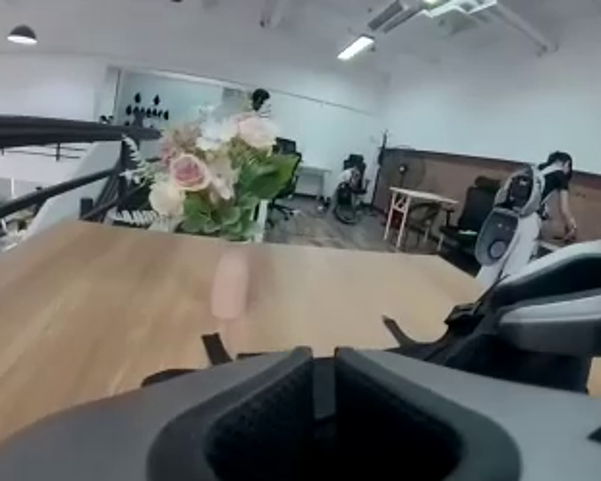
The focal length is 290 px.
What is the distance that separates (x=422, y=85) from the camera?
4.32 meters

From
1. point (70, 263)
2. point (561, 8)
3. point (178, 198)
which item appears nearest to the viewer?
point (178, 198)

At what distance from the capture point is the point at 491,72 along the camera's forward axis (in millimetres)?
2992

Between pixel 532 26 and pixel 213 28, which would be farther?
pixel 213 28

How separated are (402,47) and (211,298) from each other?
532.8 cm

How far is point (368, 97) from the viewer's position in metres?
5.47

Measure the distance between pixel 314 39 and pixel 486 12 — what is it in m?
3.71

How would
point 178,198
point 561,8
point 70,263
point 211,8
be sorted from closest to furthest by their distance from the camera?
1. point 178,198
2. point 70,263
3. point 561,8
4. point 211,8

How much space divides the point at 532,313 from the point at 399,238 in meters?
3.81

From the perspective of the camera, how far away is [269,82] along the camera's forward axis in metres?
5.09

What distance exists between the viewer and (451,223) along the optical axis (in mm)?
3634

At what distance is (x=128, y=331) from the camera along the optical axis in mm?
378

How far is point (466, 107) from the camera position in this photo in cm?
345.1

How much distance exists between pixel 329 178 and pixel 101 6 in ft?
18.03

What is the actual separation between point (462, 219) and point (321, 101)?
3.49 meters

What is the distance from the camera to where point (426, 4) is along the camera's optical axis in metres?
2.28

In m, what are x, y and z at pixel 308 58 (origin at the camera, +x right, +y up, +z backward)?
(0.112, 3.523, -5.009)

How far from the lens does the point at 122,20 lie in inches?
158.07

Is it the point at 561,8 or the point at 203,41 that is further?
the point at 203,41

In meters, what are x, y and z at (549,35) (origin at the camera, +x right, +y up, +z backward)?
(2.796, 2.251, -2.121)

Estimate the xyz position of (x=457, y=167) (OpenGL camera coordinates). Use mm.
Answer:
(2200, 1007, -3668)

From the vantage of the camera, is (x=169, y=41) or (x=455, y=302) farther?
(x=169, y=41)

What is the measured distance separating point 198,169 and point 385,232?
161.53 inches
